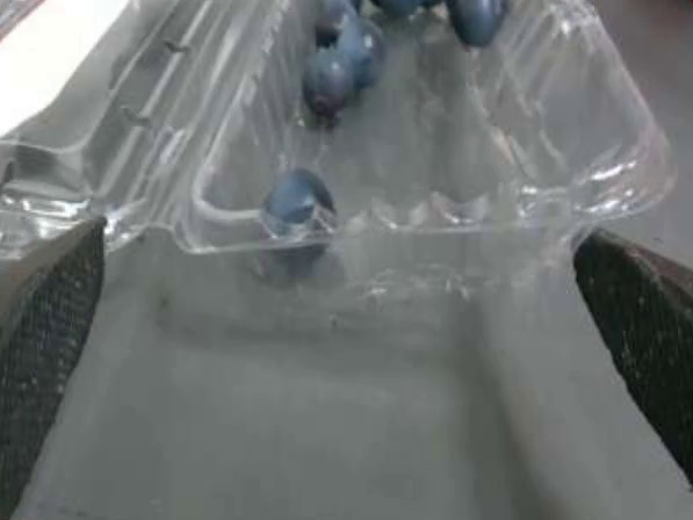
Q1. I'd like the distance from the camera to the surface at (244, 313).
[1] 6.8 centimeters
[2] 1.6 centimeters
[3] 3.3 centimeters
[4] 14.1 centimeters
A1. [4] 14.1 centimeters

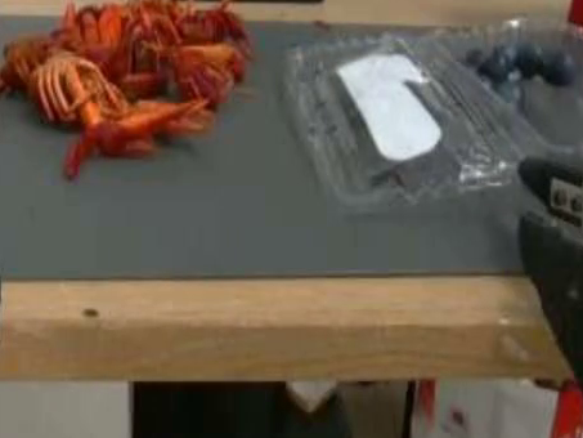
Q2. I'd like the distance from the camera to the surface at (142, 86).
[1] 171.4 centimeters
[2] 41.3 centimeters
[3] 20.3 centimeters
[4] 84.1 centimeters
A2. [2] 41.3 centimeters

